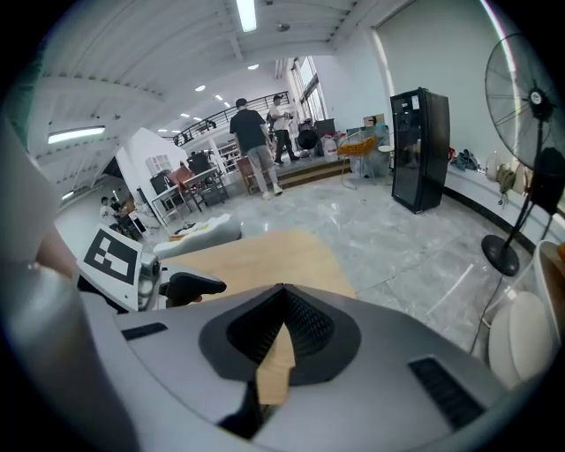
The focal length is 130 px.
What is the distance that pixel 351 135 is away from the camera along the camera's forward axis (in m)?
1.834

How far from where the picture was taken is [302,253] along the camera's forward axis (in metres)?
0.398

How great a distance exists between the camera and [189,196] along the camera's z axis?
321.5cm

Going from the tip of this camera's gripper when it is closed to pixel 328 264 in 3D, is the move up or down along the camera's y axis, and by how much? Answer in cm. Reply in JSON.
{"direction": "down", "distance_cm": 6.5}

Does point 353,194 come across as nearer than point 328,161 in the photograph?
Yes

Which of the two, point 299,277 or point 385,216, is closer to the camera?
point 299,277

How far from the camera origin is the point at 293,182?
8.177 feet

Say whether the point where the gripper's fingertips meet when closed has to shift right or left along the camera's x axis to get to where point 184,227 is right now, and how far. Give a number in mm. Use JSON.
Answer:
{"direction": "left", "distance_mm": 1527}

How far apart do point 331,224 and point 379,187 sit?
3.457ft

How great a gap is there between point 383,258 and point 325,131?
3153mm

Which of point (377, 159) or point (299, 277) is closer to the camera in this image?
point (299, 277)

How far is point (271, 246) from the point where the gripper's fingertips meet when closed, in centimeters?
36.5

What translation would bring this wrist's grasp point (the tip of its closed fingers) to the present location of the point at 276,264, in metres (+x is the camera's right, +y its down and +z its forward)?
(-0.020, 0.080, 0.284)

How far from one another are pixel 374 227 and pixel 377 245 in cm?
23.0

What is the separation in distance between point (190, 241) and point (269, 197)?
5.004 feet

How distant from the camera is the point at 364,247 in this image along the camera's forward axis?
2.926 feet

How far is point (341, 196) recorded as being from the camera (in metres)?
1.668

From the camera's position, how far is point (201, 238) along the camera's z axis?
1044mm

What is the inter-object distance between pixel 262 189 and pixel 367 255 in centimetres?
199.2

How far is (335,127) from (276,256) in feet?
13.690

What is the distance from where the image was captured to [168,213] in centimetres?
308.5

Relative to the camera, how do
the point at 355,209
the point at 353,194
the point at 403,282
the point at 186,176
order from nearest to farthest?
1. the point at 403,282
2. the point at 355,209
3. the point at 353,194
4. the point at 186,176

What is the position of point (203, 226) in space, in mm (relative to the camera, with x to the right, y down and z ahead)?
(-1017, 75, 1503)

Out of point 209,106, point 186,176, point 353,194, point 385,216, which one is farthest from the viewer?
point 209,106

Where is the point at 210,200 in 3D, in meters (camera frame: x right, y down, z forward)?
(-1.894, -0.495, 3.097)

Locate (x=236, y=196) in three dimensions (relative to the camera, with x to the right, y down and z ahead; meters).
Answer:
(-1.194, -0.581, 3.090)

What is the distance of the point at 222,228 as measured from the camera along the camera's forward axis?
1187 millimetres
